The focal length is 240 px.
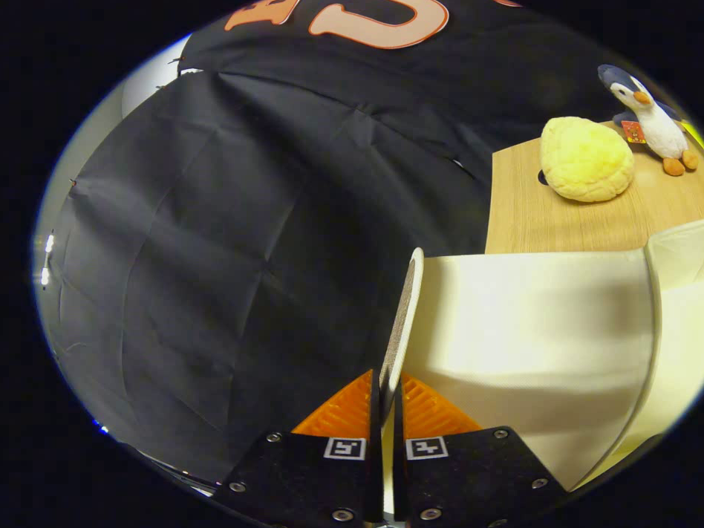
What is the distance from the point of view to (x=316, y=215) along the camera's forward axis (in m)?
0.760

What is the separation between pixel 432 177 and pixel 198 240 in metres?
0.828

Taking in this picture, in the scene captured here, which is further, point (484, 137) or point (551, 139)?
point (484, 137)

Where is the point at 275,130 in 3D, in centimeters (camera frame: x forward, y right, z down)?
(72.7, -29.3, -55.2)

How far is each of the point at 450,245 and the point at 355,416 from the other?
0.900m

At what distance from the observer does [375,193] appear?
0.847 m

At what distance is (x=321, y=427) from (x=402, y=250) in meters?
0.820

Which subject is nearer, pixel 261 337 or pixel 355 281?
pixel 261 337

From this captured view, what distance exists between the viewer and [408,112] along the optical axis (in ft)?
2.299

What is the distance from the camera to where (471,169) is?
2.665 ft

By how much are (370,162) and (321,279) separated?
1.655ft

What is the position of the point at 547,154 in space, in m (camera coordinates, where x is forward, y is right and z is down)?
(0.250, 0.295, -0.207)

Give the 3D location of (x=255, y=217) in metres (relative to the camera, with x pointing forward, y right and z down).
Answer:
(0.684, -0.294, -0.159)

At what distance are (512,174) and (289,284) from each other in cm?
67.1

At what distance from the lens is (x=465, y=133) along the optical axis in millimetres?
711

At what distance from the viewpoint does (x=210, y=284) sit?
61.3 centimetres

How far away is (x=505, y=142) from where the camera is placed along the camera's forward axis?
662mm

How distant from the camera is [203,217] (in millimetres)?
626

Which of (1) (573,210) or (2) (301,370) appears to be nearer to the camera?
(1) (573,210)

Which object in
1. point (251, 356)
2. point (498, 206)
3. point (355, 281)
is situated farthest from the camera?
point (355, 281)

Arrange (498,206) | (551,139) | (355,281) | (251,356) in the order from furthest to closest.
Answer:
(355,281)
(251,356)
(498,206)
(551,139)

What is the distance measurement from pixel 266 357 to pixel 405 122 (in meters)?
1.007

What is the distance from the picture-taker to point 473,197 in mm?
855
